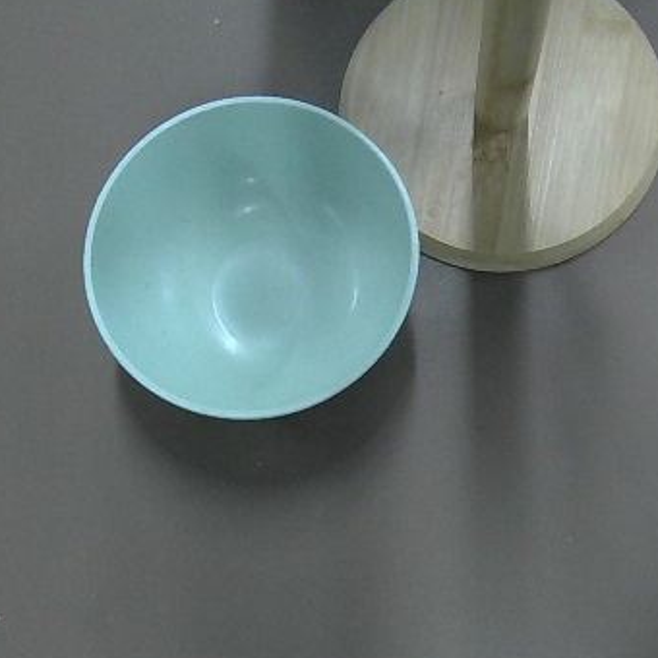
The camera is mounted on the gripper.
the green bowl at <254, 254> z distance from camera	40.4 cm
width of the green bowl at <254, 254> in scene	13.3 cm
